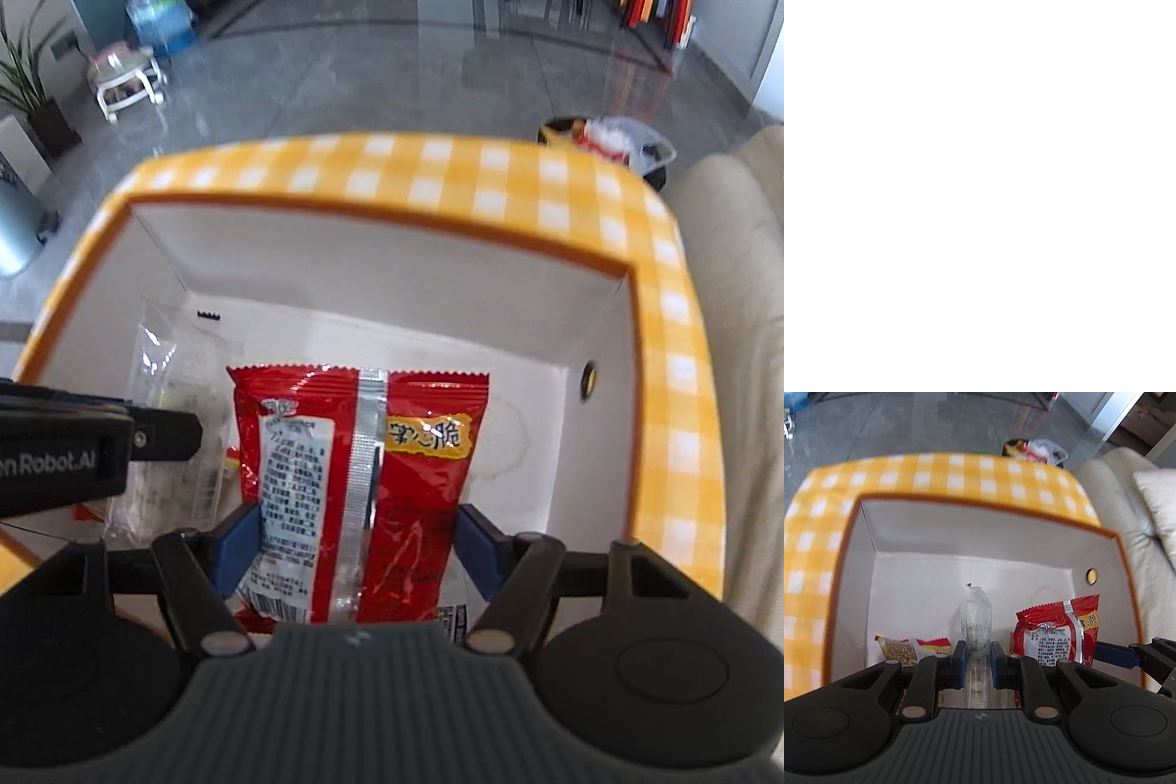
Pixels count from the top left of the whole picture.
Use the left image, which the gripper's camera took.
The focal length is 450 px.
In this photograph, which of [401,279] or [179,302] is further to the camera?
[179,302]

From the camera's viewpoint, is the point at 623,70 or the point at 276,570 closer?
the point at 276,570

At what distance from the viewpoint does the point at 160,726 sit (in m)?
0.04

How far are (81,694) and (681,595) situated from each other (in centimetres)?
9.6

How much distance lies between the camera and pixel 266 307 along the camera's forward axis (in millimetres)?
318

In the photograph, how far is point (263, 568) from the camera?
0.431 ft

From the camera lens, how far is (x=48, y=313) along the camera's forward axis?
194 mm

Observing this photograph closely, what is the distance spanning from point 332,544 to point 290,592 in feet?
0.07

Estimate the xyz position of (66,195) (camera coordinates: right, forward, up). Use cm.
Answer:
(-101.2, 105.5, 63.9)

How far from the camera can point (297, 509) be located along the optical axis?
13.3 cm

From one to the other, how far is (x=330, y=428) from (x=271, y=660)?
9.2 centimetres

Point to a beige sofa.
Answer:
[775,373]

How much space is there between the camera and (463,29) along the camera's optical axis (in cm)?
138.7

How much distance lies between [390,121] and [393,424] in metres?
1.19

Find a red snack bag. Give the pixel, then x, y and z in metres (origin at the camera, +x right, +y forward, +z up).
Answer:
(414, 457), at (0.007, 0.137, -0.020)

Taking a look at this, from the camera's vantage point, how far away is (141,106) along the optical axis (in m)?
1.25

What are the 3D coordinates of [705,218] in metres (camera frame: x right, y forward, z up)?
(0.432, 0.471, 0.238)

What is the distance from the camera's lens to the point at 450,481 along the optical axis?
137 mm

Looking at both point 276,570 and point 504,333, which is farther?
point 504,333
